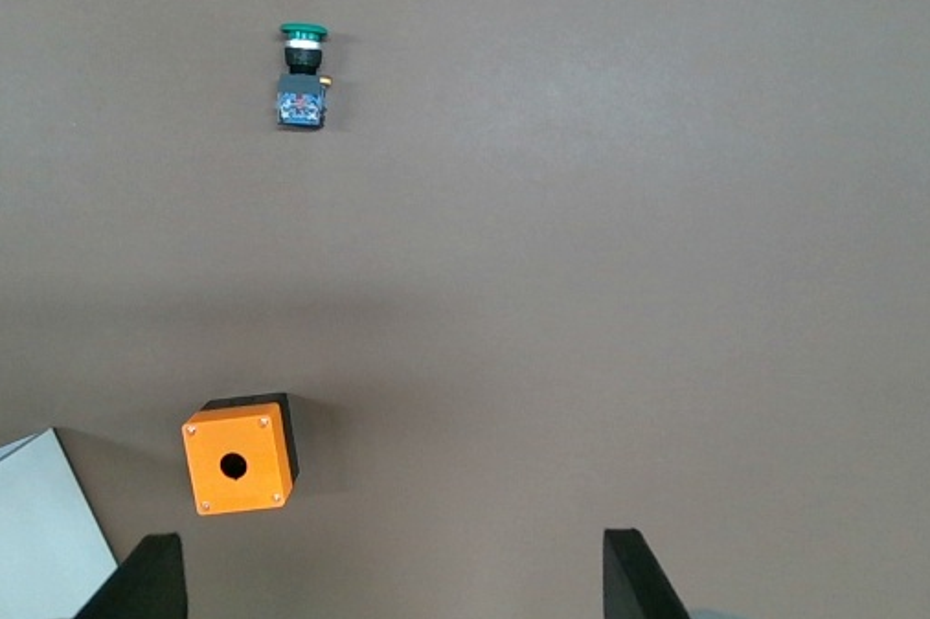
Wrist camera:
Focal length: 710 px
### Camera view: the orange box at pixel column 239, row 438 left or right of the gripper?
left

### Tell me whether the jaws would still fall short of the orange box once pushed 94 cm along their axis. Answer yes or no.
no

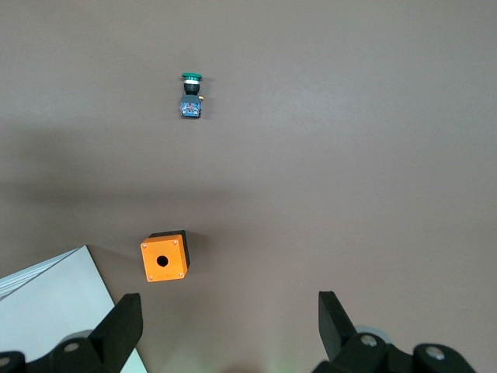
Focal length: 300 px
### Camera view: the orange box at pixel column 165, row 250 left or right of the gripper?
left

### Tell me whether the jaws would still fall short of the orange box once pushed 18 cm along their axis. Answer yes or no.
yes

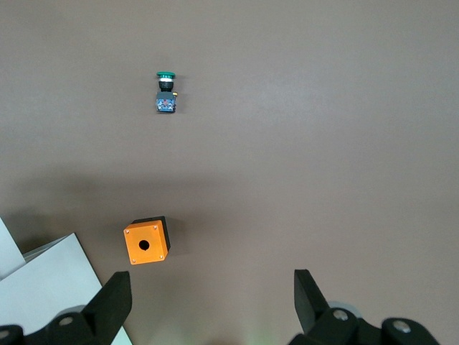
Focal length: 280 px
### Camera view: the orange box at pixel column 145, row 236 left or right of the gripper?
left

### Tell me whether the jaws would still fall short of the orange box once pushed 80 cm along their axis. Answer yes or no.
no

